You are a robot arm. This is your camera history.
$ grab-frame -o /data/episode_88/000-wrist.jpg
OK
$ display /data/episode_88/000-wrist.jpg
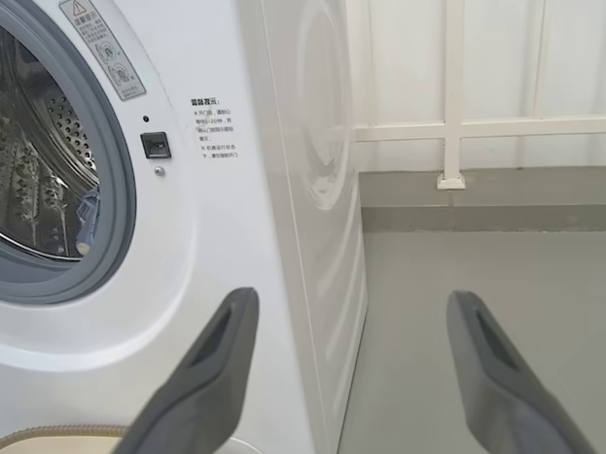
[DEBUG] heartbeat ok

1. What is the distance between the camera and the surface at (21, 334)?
52.3 cm from the camera.
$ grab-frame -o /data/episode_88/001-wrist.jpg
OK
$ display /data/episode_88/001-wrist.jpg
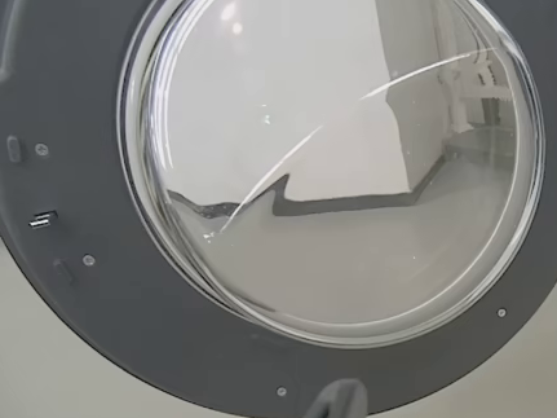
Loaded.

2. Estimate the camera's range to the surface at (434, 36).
Depth: 40.1 cm.
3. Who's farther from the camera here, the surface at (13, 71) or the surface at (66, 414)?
It would be the surface at (66, 414).
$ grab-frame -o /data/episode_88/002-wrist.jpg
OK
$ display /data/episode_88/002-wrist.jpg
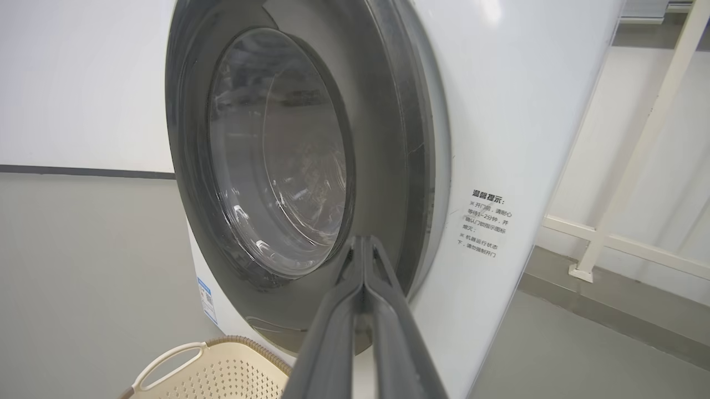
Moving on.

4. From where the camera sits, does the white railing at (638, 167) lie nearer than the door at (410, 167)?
no
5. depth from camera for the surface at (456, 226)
The camera is 20.2 cm from the surface at (456, 226).
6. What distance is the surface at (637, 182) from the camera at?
Roughly 69.2 cm from the viewpoint.
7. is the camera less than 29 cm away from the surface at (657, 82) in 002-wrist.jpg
no
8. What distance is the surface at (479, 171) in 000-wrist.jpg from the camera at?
Maybe 118.8 cm.
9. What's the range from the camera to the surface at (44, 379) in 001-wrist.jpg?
Roughly 121.9 cm from the viewpoint.
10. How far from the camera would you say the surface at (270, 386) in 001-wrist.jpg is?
Around 48.3 cm.
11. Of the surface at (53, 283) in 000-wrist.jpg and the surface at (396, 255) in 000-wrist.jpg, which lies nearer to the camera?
The surface at (53, 283) in 000-wrist.jpg, I think.
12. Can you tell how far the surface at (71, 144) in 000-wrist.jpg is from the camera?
Somewhere near 70.0 cm.
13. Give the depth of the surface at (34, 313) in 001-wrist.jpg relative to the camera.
That's 151.7 cm.
